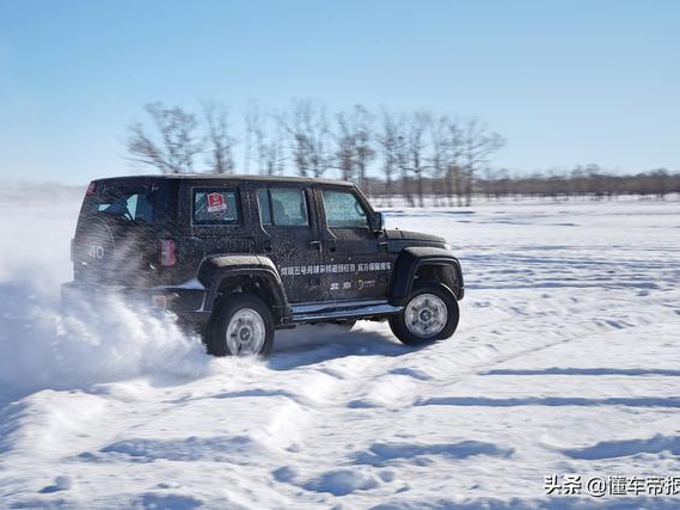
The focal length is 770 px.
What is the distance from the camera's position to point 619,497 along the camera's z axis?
13.6 ft

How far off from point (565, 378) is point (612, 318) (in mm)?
4091

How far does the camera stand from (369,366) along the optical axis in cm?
780

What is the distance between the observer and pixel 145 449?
4.99 meters

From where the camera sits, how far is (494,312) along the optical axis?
11.4 m

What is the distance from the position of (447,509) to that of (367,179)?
6188 centimetres

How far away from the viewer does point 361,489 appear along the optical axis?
172 inches

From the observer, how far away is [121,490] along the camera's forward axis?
4263 millimetres

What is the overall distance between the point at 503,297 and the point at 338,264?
517cm

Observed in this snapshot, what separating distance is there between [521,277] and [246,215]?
9391 millimetres

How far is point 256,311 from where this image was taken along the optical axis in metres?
7.63

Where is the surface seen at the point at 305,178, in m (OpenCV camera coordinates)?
(-0.37, -0.81, 8.17)

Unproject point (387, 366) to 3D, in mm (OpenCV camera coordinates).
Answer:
(481, 1120, 7757)

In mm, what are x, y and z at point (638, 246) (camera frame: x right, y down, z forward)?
(9400, -263, 24270)

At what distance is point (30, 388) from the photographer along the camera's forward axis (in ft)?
21.5

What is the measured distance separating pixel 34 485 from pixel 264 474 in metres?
1.30

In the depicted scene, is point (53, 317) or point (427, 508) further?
point (53, 317)

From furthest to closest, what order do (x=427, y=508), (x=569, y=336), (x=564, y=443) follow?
(x=569, y=336)
(x=564, y=443)
(x=427, y=508)

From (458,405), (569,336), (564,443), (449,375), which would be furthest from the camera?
(569,336)

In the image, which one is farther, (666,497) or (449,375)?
(449,375)

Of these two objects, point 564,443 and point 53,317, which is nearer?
point 564,443

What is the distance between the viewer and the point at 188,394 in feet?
21.3

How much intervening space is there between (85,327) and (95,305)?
257 millimetres
